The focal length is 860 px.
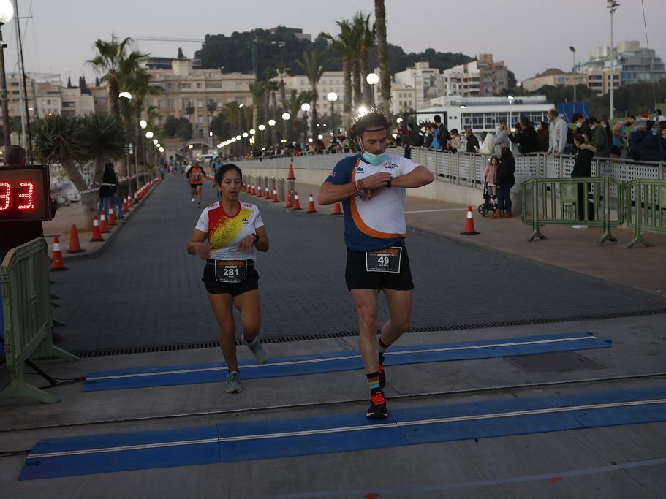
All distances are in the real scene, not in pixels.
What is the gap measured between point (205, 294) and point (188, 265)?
338cm

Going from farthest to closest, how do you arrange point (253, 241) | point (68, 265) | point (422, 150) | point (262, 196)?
point (262, 196) → point (422, 150) → point (68, 265) → point (253, 241)

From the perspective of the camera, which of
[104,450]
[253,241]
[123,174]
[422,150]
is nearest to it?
[104,450]

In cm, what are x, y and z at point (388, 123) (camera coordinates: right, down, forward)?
(38, -87, 597)

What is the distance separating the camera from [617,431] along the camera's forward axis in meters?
5.36

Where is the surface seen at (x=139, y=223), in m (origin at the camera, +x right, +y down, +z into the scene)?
(-5.79, -0.77, 25.88)

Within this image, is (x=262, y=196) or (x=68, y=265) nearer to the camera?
(x=68, y=265)

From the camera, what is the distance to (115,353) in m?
8.21

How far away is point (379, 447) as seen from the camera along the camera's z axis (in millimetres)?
5242

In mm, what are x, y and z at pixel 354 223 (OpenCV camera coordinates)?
(148, -173, 5832)

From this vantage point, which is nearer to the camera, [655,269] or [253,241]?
[253,241]

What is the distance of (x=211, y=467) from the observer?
5.04 meters

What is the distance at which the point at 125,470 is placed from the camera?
16.5ft

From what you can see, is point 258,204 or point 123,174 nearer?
point 258,204

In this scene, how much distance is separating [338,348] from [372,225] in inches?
94.8

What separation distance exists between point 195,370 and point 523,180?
52.1ft

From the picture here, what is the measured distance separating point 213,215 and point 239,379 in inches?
50.2

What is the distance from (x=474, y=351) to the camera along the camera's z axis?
7471 millimetres

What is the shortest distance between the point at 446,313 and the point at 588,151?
28.0 ft

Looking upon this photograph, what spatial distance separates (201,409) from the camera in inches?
241

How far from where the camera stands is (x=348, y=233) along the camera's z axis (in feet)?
19.3

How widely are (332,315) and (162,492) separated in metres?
4.99

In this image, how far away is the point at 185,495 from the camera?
4638 mm
